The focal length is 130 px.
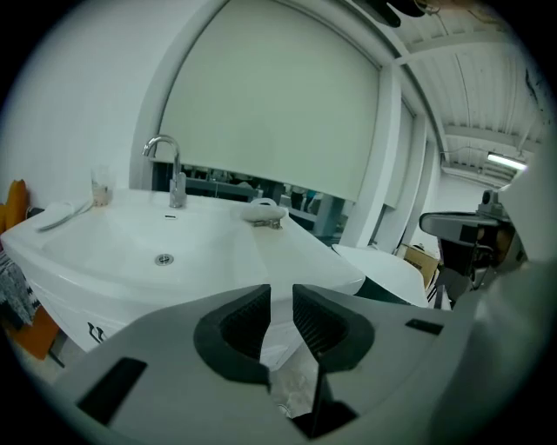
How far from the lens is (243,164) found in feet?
2.25

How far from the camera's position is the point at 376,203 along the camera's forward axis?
1.01m

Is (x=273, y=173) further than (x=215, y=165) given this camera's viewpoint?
Yes

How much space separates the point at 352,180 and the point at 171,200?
1224 mm

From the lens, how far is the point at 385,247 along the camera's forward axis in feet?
5.34

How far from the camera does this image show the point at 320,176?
2.917ft

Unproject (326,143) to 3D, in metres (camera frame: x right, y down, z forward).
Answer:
(0.337, -0.544, 0.815)

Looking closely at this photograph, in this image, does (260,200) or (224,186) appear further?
(224,186)

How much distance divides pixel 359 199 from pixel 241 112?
1152 mm

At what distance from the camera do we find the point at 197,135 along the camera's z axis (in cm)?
54.2

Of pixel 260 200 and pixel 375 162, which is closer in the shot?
pixel 260 200

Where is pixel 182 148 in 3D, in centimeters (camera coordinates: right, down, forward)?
(-50.1, -37.9, 53.8)

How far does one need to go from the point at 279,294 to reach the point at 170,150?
812 mm

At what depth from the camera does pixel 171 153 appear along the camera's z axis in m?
0.52

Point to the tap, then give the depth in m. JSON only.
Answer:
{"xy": [177, 189], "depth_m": 0.379}

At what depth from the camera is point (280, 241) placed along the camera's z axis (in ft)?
1.32

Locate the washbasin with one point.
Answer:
[218, 247]

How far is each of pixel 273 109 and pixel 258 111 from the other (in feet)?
0.30

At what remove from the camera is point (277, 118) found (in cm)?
64.9
